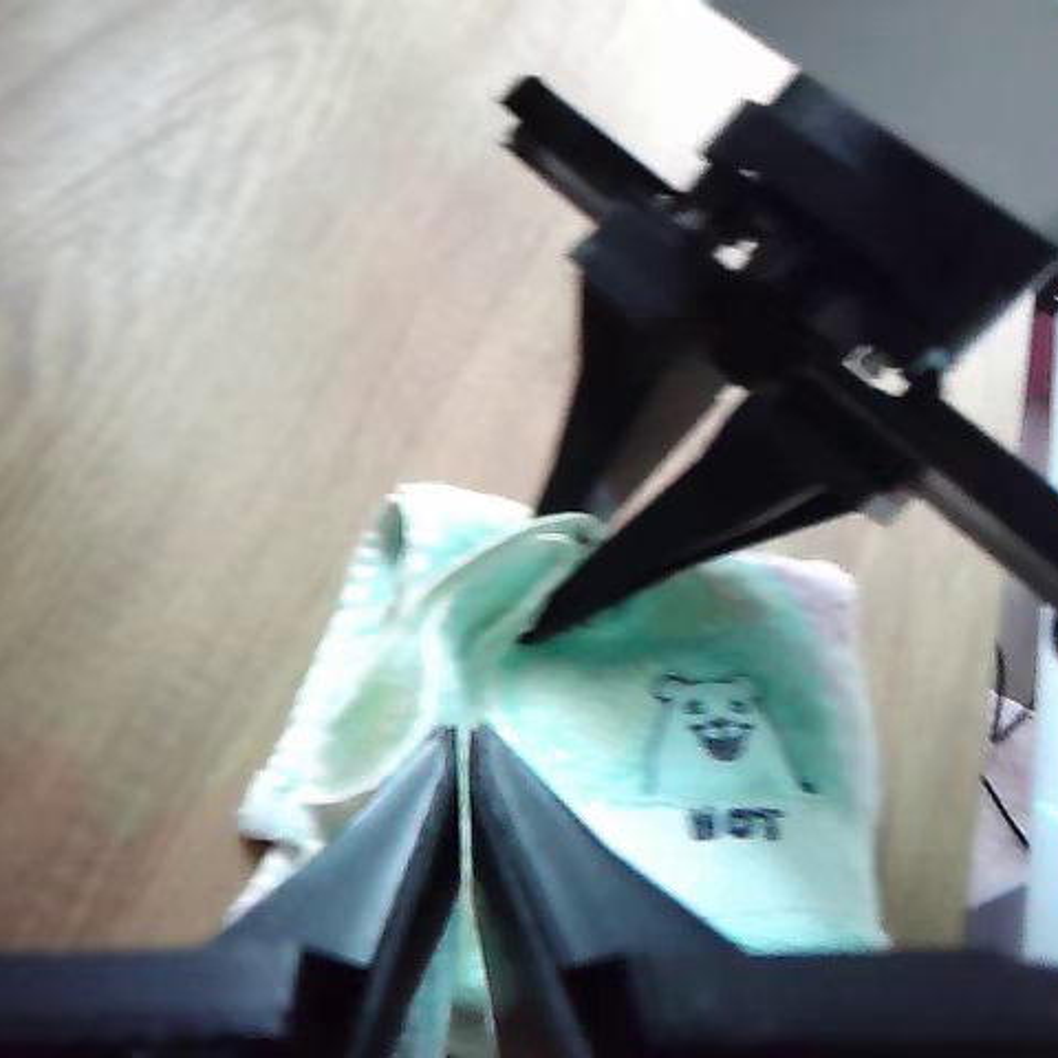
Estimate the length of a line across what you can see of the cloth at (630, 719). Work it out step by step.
Actual size ≈ 12.6 cm
Edge pixels: (296, 696), (869, 737)
Size in the image = √((869 - 296)² + (737 - 696)²) = 574 px
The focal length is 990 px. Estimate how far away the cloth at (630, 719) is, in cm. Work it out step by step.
Distance = focal length × actual size / size in the image = 990 × 12.6 / 574 = 21.7 cm
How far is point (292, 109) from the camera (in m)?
0.334
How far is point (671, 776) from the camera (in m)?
0.207
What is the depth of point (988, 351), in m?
0.358
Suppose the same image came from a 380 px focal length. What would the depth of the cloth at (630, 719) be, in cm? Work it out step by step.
Distance = focal length × actual size / size in the image = 380 × 12.6 / 574 = 8.3 cm
